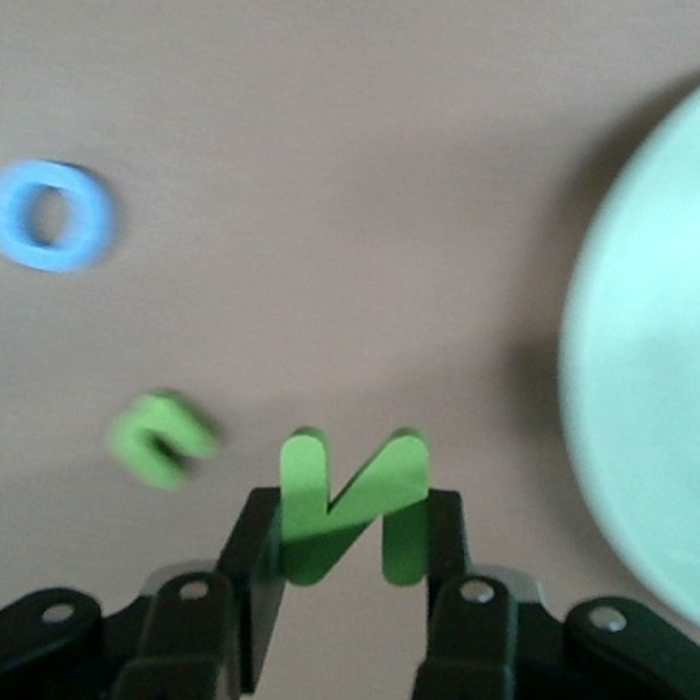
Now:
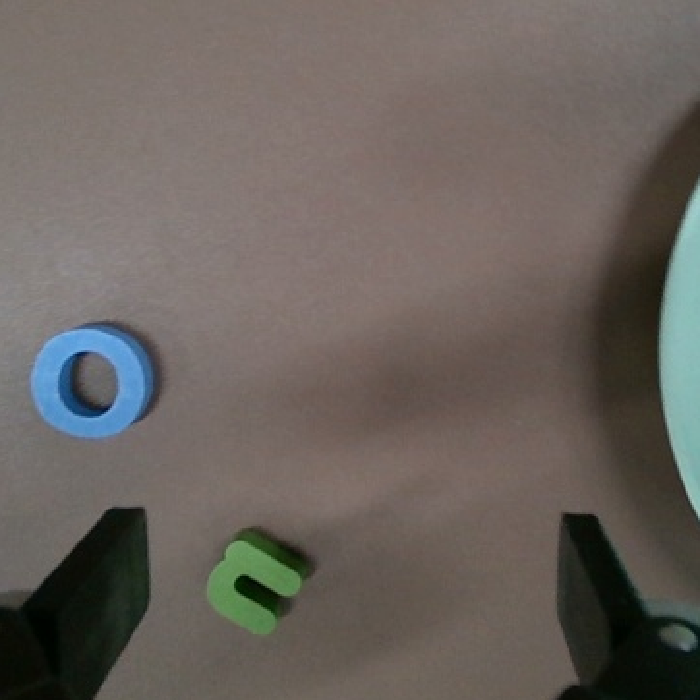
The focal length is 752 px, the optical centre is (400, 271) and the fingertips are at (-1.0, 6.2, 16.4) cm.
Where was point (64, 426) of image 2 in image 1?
[12, 252]
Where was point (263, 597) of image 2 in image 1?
[170, 454]
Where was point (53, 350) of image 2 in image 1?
[15, 176]
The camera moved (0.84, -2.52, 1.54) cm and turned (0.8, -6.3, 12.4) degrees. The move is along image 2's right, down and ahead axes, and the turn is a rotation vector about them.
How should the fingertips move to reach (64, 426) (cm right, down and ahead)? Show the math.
Same point in image 1: (12, 252)
Lens distortion: small
Without the rotation = (12, 252) rotated by (-0.8, 6.3, -12.4) degrees = (116, 334)
Parallax in y = 334 - 426 = -92 px
Pixels from centre = 334 - 271 = 63 px
Depth = (focal length × move down - pixels from centre × move ahead) / parallax = (752 × (-2.52) - 63 × 1.54) / (-92) = (-1895.04 - 97.02) / (-92) = -1992.06 / (-92) = 21.7 cm
Right of the camera = (x - centre x) × depth / focal length = (64 - 400) × 21.7 / 752 = -9.7 cm
Down from the camera = (y - centre y) × depth / focal length = (426 - 271) × 21.7 / 752 = 4.5 cm
From the fingertips = (right, down, depth) - fingertips = (-9.7, 4.5, 21.7) - (-1.0, 6.2, 16.4) = (-8.7, -1.7, 5.3) cm
Between the fingers? no
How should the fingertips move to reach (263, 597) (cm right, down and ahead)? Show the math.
Same point in image 1: (170, 454)
Lens distortion: small
Without the rotation = (170, 454) rotated by (-0.8, 6.3, -12.4) degrees = (301, 496)
Parallax in y = 496 - 597 = -101 px
Pixels from centre = 496 - 271 = 225 px
Depth = (focal length × move down - pixels from centre × move ahead) / parallax = (752 × (-2.52) - 225 × 1.54) / (-101) = (-1895.04 - 346.5) / (-101) = -2241.54 / (-101) = 22.2 cm
Right of the camera = (x - centre x) × depth / focal length = (263 - 400) × 22.2 / 752 = -4.0 cm
Down from the camera = (y - centre y) × depth / focal length = (597 - 271) × 22.2 / 752 = 9.6 cm
From the fingertips = (right, down, depth) - fingertips = (-4.0, 9.6, 22.2) - (-1.0, 6.2, 16.4) = (-3.0, 3.4, 5.8) cm
Between the fingers? no
